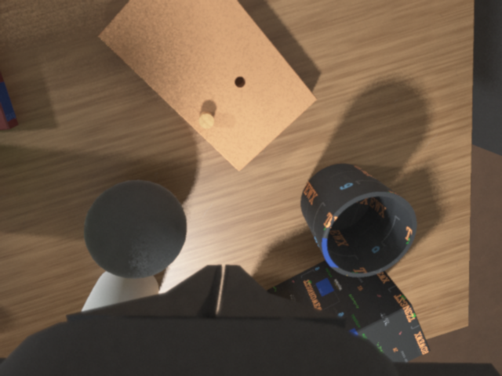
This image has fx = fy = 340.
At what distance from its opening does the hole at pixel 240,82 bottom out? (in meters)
0.014 m
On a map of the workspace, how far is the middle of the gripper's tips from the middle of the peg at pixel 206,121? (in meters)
0.023 m
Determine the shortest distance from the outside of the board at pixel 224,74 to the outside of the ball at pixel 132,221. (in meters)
0.043 m
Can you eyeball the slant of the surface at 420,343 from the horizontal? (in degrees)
0°
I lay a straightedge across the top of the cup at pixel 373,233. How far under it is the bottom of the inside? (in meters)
0.056 m
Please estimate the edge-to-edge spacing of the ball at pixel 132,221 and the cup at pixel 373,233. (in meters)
0.090 m
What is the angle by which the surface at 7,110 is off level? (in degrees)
89°
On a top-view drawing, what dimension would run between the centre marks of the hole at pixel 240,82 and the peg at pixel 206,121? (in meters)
0.033 m
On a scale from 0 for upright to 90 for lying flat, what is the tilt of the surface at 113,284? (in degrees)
4°
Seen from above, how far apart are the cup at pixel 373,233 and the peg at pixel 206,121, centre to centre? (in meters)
0.129 m
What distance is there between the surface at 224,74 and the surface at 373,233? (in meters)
0.168 m
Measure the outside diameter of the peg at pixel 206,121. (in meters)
0.010 m
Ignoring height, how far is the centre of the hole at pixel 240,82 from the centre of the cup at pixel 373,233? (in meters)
0.128 m
